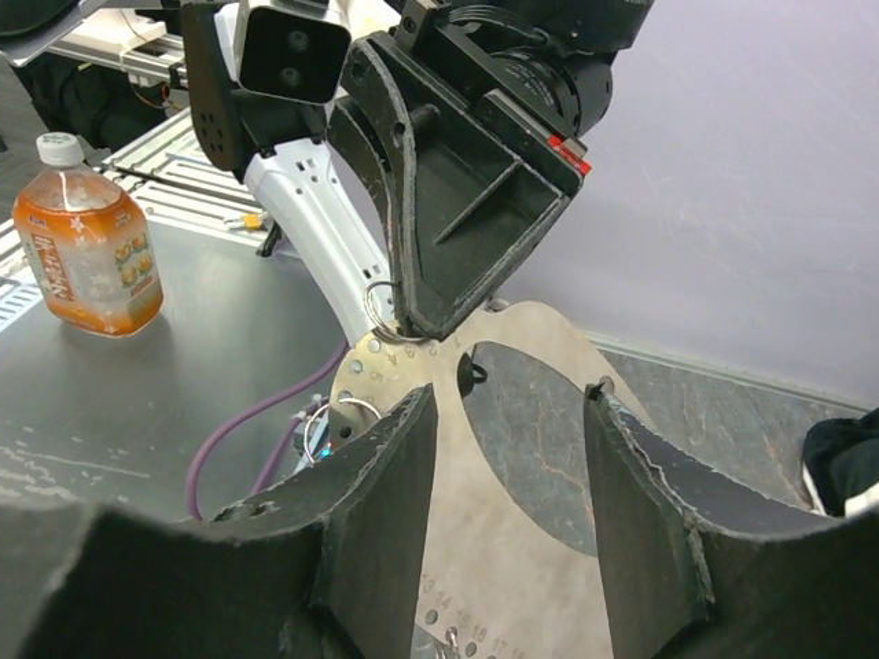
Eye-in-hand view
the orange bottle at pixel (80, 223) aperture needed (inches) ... 4.3
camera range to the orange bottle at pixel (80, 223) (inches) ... 20.5
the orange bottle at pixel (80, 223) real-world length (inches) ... 7.8
